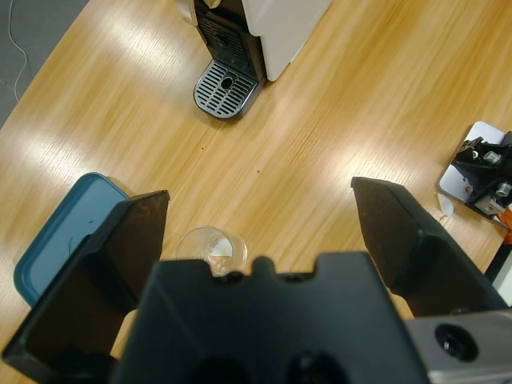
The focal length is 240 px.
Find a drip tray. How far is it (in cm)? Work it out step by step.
Position in the image: (225, 92)
Edge pixels: (198, 81), (250, 103)
Size in pixels = √((250 − 198)² + (103 − 81)²) = 56 px
Physical size ≈ 8.6 cm
Distance from the camera = focal length × physical size ÷ size in pixels = 240 × 8.6 ÷ 56 = 36.9 cm
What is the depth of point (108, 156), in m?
0.392
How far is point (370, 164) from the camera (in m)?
0.332
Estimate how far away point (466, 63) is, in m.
0.329
